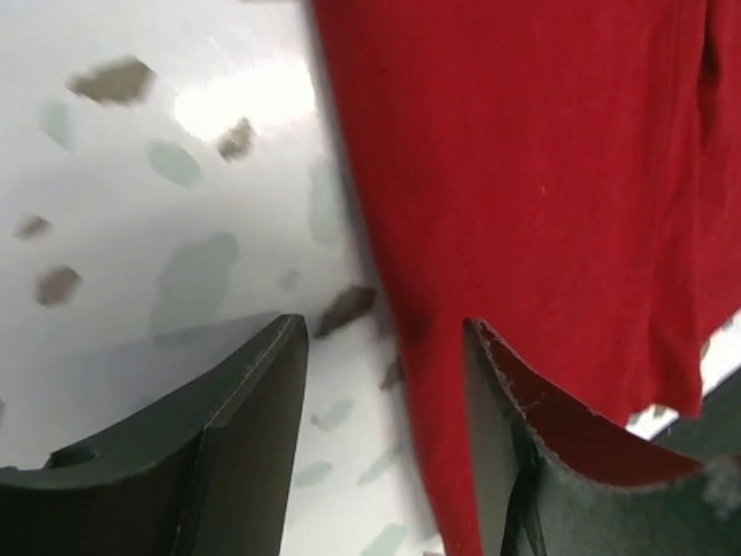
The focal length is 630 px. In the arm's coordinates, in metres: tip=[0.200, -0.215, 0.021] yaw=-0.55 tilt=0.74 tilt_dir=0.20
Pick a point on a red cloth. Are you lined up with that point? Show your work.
Red cloth: at (587, 34)
Going straight down, the gripper lands at: (351, 303)
Offset right in the image ~ 0.070 m
Offset up in the image ~ 0.063 m
Image right, in the arm's axes = (cos(yaw), sin(yaw)) = (cos(-0.55), sin(-0.55)) = (0.853, -0.523)
Image up, in the arm's axes = (-sin(yaw), cos(yaw)) = (0.523, 0.853)
Move = offset right * image right + offset up * image up = 0.070 * (0.853, -0.523) + 0.063 * (0.523, 0.853) = (0.093, 0.017) m
Goal = tip + move = (0.200, -0.215) + (0.093, 0.017) = (0.293, -0.198) m
Distance to move = sqrt(0.093**2 + 0.017**2) = 0.095 m
Lined up (within 0.02 m)? 0.095 >= 0.02, so no
